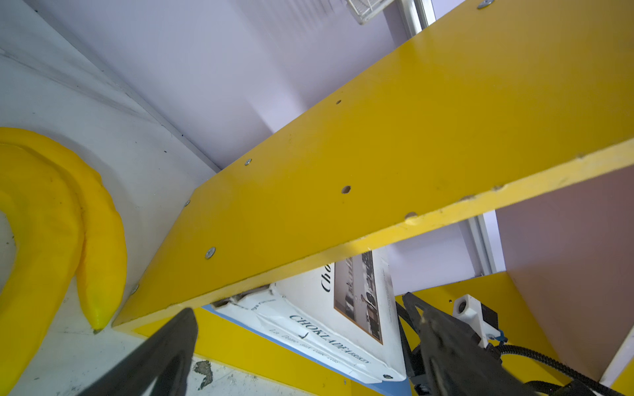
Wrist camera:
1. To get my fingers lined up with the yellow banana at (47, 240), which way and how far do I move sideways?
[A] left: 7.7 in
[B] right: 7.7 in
A
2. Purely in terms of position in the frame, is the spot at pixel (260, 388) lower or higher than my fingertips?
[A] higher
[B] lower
B
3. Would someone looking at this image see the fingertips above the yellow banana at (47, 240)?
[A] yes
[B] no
B
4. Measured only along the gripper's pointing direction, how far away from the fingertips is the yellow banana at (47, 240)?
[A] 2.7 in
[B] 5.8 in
A
